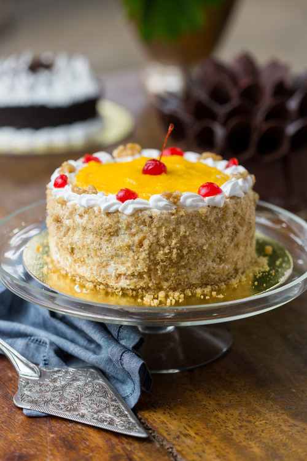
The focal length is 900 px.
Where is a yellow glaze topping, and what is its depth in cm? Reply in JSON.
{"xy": [148, 182], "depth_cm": 84.8}
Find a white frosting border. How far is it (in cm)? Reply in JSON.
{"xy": [155, 198], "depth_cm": 81.4}
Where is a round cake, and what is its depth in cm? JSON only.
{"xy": [151, 219], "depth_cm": 81.4}
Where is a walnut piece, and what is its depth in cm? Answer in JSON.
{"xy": [126, 150], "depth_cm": 95.7}
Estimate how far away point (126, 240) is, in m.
0.822
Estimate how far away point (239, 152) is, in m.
1.126
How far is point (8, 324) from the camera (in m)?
0.867
